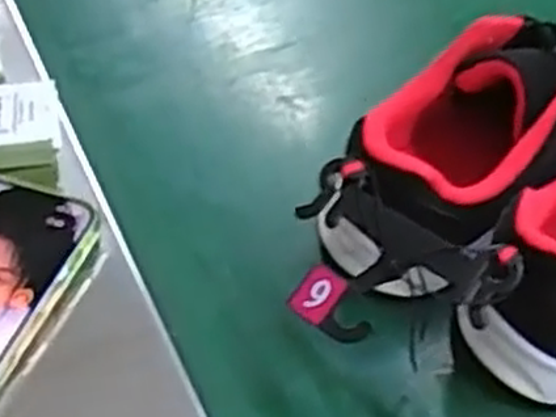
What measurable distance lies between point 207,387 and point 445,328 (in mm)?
116

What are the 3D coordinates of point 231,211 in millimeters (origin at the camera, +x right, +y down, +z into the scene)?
(-25, 2, 509)

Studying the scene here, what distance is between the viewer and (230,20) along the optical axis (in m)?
0.62

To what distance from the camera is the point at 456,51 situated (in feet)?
1.56

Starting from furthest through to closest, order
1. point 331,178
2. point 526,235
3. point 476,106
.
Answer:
point 476,106 > point 331,178 > point 526,235

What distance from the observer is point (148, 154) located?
0.54 meters

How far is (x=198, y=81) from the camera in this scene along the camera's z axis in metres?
0.58

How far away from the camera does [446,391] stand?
43.7 cm

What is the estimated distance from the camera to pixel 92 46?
59.6 cm

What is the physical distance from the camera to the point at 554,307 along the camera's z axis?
393 millimetres

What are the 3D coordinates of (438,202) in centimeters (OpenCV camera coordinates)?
(7.5, -0.3, 43.3)

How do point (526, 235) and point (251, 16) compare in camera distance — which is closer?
point (526, 235)

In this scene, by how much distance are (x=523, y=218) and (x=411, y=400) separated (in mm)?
102

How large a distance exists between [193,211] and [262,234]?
0.04 metres

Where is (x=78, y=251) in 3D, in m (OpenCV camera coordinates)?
(-0.092, 0.020, 0.445)

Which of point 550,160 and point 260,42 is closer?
point 550,160

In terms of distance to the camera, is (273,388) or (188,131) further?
(188,131)

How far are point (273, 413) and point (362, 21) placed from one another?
11.34 inches

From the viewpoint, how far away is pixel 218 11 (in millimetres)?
624

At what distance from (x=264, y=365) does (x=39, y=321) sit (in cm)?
10.3

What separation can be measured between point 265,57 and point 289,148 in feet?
0.28

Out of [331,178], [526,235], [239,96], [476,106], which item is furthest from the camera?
[239,96]

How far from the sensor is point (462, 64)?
1.561 ft
